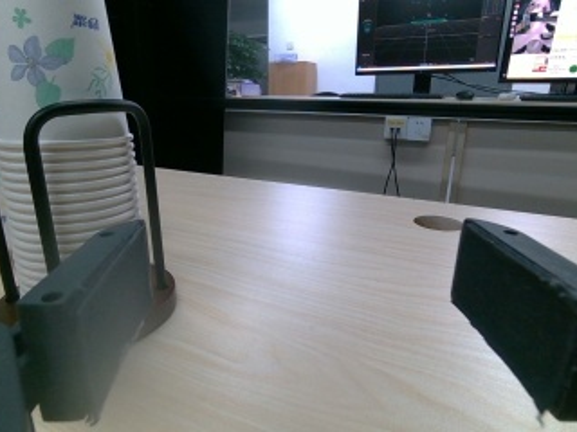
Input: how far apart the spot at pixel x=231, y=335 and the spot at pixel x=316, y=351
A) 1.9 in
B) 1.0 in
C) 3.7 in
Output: A)
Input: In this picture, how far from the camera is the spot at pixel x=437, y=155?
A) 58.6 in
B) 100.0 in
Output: A)
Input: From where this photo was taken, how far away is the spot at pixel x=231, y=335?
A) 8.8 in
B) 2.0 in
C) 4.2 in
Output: A)
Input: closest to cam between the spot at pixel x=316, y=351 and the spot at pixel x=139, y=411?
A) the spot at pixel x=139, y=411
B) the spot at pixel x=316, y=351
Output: A)
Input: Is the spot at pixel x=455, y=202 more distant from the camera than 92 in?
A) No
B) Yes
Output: A)
